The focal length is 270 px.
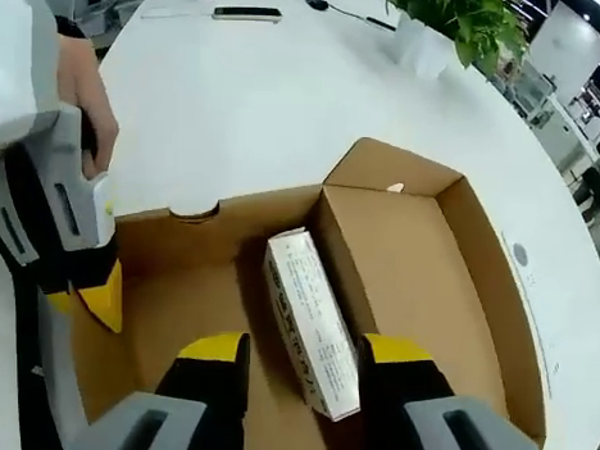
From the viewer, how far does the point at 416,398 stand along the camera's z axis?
6.0 centimetres

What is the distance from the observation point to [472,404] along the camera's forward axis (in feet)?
0.168

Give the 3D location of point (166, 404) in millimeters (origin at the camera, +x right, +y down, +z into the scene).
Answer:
(-35, 48, 54)

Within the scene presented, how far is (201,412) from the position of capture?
0.179 ft

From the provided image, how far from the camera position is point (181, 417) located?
0.050 meters

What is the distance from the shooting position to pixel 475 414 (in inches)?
1.81

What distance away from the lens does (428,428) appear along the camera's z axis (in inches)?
1.78

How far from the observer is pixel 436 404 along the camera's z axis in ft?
0.179

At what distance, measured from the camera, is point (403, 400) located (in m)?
0.060

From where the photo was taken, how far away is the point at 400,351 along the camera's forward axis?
0.090 metres

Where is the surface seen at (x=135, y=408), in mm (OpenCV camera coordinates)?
(-42, 48, 48)
